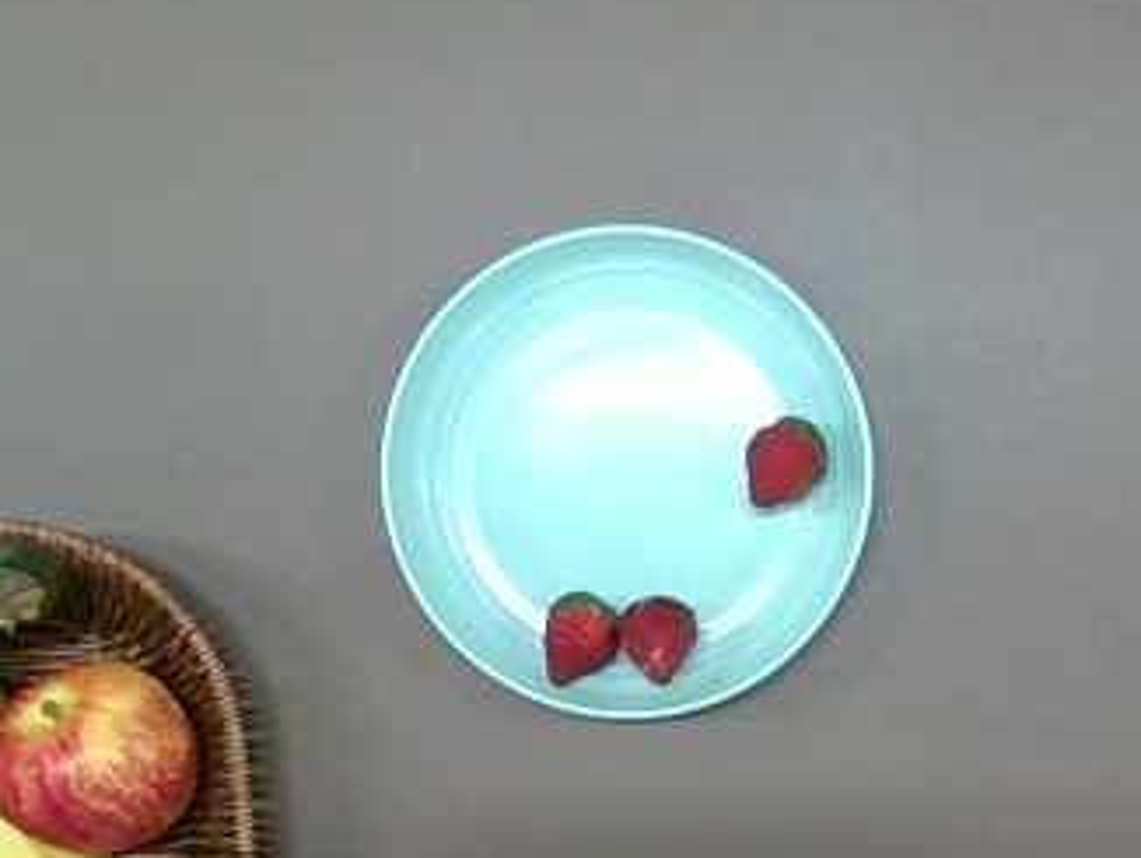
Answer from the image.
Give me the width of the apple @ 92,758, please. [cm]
The true width of the apple @ 92,758 is 7.7 cm.
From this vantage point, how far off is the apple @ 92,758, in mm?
Looking through the camera, the apple @ 92,758 is about 510 mm away.
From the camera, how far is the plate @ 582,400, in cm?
Looking through the camera, the plate @ 582,400 is about 56.1 cm away.
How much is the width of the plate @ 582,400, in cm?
The width of the plate @ 582,400 is 19.7 cm.
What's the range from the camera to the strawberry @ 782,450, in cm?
The depth of the strawberry @ 782,450 is 53.4 cm.
